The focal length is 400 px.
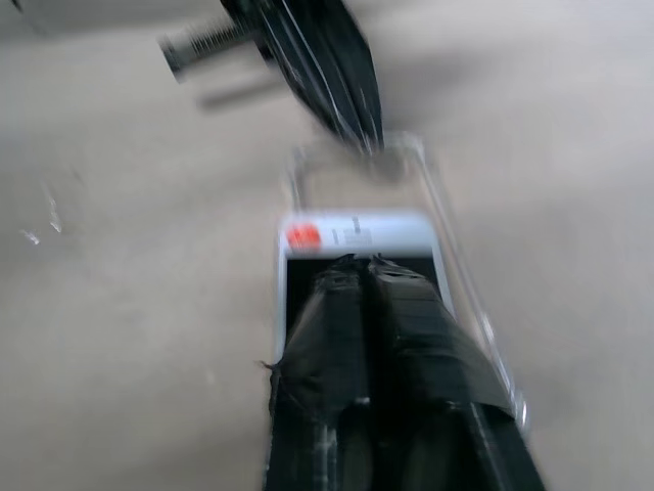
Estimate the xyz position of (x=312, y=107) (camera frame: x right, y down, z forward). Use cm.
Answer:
(-0.4, -5.2, 15.5)

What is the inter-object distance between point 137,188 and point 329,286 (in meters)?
0.121

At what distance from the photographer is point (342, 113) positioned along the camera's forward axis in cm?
14.8

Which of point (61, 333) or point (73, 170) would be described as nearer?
point (61, 333)

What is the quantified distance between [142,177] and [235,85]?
6.4 cm

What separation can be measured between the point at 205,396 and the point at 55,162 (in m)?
0.122

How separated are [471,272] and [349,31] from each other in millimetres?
103

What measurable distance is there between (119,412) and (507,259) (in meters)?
0.139

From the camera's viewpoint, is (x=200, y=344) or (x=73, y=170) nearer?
(x=200, y=344)

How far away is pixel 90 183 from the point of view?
0.166m

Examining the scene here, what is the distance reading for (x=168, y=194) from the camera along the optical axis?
6.46 inches

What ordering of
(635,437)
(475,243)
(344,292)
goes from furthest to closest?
1. (475,243)
2. (635,437)
3. (344,292)

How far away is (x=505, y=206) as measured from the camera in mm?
159

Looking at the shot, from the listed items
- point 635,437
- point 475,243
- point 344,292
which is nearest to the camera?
point 344,292

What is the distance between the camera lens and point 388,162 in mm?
171

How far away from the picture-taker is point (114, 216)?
0.159 metres

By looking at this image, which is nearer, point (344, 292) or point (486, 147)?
point (344, 292)

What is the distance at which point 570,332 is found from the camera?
0.431ft

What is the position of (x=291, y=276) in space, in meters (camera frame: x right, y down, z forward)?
(-0.010, 0.011, 0.140)

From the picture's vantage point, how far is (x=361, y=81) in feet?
0.494

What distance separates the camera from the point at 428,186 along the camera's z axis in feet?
0.538

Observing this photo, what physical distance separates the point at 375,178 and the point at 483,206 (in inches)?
1.74

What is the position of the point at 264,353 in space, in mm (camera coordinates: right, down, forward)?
(-19, 35, 131)
